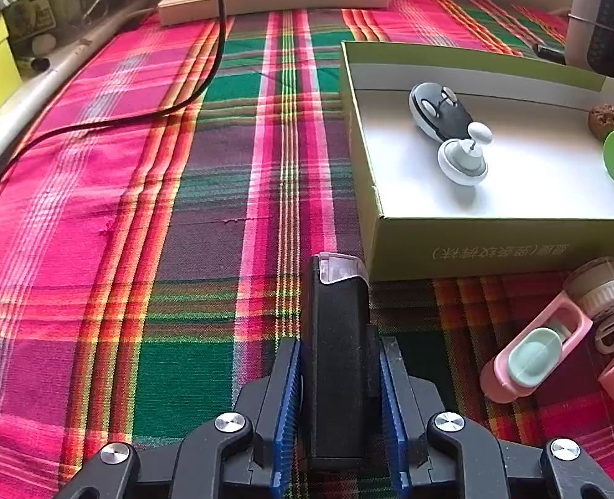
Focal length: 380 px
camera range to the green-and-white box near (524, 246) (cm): 12.7
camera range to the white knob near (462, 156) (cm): 16.2
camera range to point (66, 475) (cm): 10.0
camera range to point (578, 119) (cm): 21.5
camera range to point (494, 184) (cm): 17.4
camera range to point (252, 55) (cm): 27.2
